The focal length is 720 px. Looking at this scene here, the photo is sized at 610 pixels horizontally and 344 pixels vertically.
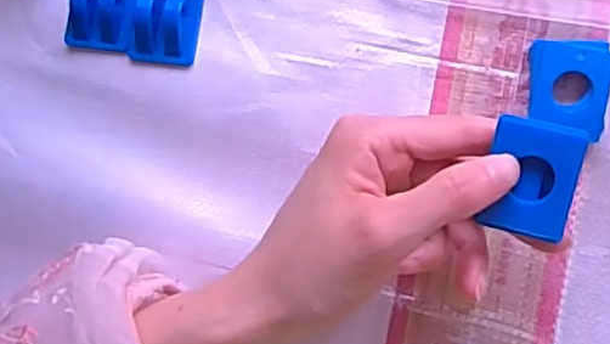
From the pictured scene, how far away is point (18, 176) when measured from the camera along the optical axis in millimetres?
373

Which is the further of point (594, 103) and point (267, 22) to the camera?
point (267, 22)

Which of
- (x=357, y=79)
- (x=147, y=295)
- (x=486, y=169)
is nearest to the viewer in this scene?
(x=486, y=169)

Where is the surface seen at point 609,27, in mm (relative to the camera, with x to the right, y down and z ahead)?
(139, -66, 328)

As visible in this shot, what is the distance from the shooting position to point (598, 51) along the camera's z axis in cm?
31.8

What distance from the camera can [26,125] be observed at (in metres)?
0.376

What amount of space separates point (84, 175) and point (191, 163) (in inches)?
2.17

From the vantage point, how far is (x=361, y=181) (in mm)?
279

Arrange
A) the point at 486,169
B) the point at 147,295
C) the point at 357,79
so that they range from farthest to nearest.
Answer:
the point at 357,79 > the point at 147,295 > the point at 486,169

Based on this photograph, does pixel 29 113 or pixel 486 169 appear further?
pixel 29 113

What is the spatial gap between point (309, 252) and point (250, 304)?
3.3 cm

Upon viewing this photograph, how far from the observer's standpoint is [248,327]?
0.282 meters

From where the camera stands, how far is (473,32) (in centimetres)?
34.1

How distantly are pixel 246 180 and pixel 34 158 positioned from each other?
111 millimetres

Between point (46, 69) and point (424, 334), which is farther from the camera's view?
point (46, 69)

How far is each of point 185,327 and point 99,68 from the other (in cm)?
15.3

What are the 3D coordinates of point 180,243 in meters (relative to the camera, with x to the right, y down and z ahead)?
(-0.061, 0.035, 0.358)

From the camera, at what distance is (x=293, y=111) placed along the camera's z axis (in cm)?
35.3

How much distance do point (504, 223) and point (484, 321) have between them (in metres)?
0.071

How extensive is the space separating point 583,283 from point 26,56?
0.982 feet

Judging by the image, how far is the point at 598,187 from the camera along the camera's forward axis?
1.069 ft

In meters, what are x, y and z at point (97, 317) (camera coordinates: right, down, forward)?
(-0.081, 0.057, 0.285)

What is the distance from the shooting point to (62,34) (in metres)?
0.380
